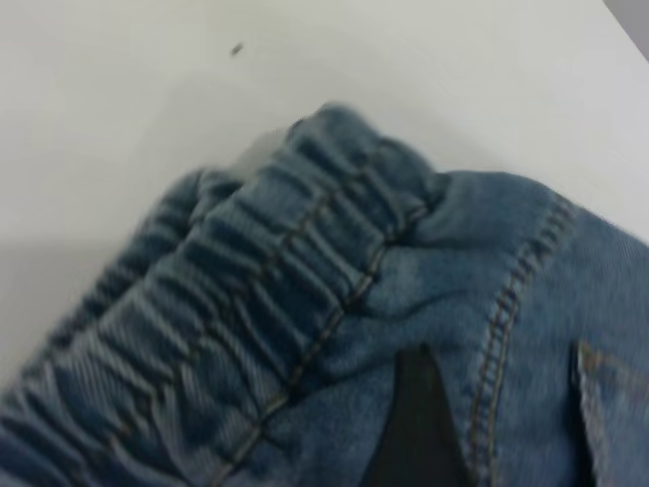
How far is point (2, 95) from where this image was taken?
0.481 ft

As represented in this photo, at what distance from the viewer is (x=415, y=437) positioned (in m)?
0.093

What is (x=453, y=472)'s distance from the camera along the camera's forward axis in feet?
0.279

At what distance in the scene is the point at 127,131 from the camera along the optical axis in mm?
161

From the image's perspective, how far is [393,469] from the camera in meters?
0.086

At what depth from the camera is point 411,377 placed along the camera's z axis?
0.112 m
